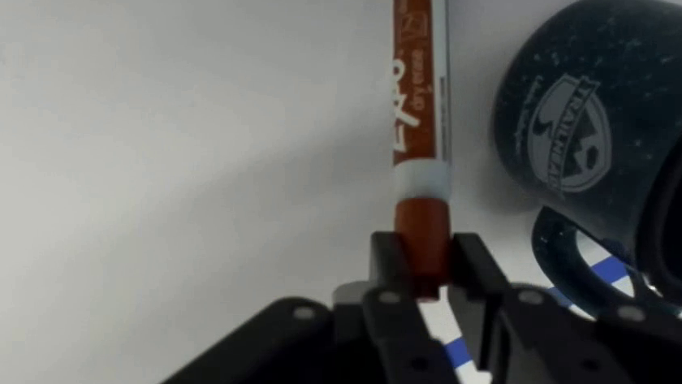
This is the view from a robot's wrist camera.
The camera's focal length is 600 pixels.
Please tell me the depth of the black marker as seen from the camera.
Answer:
No black marker in view, so I can't say.
Let me know the depth of the cup.
Answer:
about 199 millimetres
is there a marker here
(yes/no)
Answer:
yes
